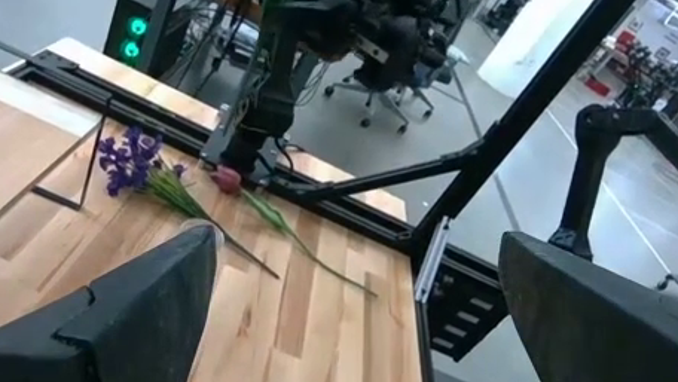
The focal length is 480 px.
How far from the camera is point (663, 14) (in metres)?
4.90

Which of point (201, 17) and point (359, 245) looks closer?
point (359, 245)

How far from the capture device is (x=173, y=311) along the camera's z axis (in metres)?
0.08

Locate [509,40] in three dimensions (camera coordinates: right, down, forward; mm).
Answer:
(1630, -1443, 4613)

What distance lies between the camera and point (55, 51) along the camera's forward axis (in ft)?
2.75

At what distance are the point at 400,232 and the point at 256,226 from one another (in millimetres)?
313

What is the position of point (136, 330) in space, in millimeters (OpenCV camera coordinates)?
(-30, 20, 69)

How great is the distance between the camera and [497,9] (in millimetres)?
5181

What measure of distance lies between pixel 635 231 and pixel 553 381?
473.2 centimetres

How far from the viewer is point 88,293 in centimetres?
7.1

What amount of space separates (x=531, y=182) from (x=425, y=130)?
0.97 metres

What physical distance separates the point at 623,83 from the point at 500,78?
151.7cm

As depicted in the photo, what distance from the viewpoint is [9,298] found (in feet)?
1.61

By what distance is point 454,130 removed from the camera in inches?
159.67

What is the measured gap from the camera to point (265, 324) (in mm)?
630

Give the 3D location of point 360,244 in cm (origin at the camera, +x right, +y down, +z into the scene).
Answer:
(3.8, 9.5, 87.0)

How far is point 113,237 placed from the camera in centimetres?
61.3

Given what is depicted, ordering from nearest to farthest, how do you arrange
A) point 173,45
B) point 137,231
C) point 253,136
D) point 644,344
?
point 644,344
point 137,231
point 253,136
point 173,45

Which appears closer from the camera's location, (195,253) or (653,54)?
(195,253)

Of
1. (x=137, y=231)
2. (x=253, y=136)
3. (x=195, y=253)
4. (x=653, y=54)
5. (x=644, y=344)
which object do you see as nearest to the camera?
(x=644, y=344)

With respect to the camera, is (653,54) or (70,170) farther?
(653,54)

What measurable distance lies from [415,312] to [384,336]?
0.10m

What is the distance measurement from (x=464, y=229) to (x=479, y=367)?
0.92 m
